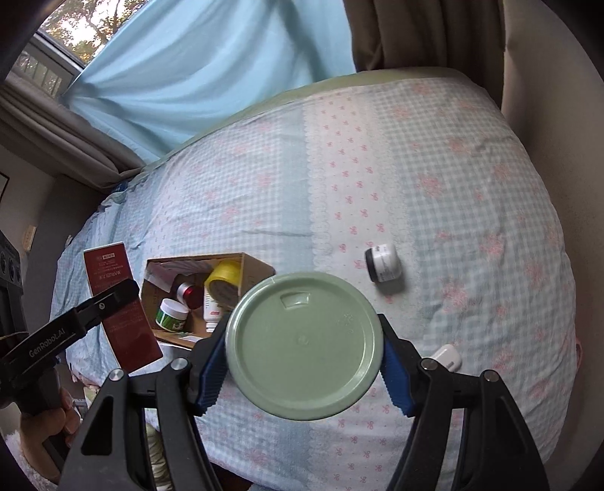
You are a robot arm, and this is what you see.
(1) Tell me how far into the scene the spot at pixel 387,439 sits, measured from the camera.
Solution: approximately 10.3 inches
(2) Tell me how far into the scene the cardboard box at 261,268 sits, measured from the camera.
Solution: approximately 15.4 inches
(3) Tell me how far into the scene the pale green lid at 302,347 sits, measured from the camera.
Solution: approximately 3.5 inches
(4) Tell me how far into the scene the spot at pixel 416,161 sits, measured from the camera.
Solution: approximately 14.6 inches
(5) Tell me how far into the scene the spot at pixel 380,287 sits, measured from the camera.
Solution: approximately 13.8 inches
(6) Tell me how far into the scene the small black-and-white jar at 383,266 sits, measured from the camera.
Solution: approximately 12.2 inches
